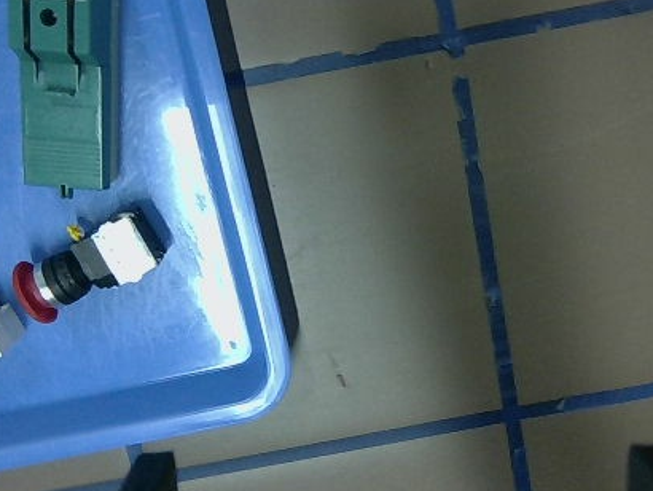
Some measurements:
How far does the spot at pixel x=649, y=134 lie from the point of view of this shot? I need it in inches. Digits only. 16.7
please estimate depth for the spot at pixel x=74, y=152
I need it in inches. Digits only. 15.6
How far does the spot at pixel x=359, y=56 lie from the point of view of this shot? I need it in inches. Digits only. 16.2
